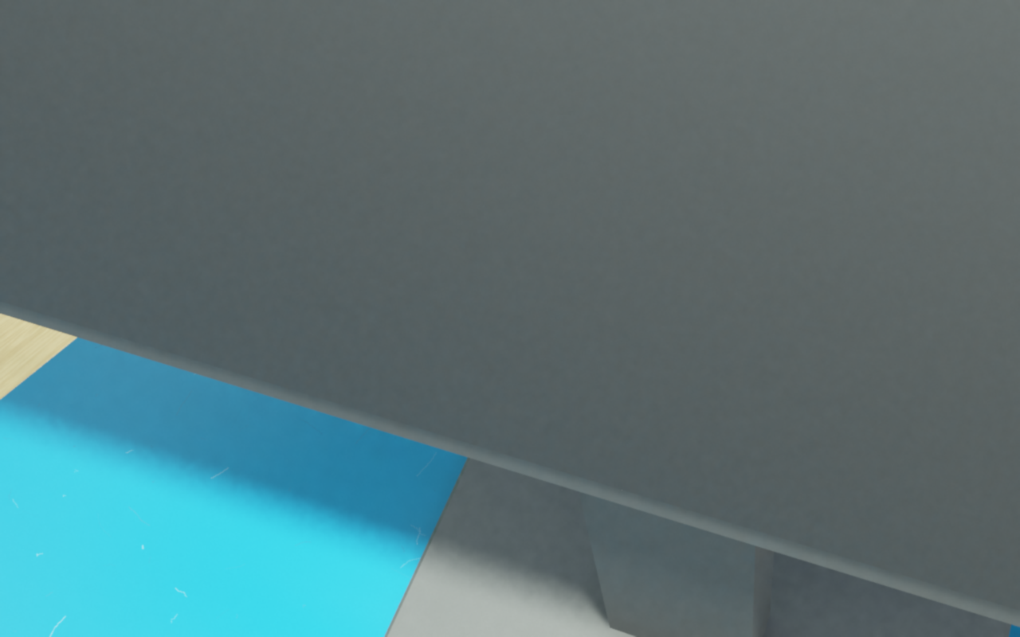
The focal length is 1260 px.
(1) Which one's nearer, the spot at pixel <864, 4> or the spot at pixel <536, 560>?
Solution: spot at pixel <864, 4>
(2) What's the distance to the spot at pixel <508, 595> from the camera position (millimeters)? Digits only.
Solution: 493
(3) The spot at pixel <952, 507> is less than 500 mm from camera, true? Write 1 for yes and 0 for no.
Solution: 1
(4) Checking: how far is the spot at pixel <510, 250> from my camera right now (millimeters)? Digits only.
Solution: 266
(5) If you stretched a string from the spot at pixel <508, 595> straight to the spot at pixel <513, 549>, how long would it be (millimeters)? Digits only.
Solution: 19
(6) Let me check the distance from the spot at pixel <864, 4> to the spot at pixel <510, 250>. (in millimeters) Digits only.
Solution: 107
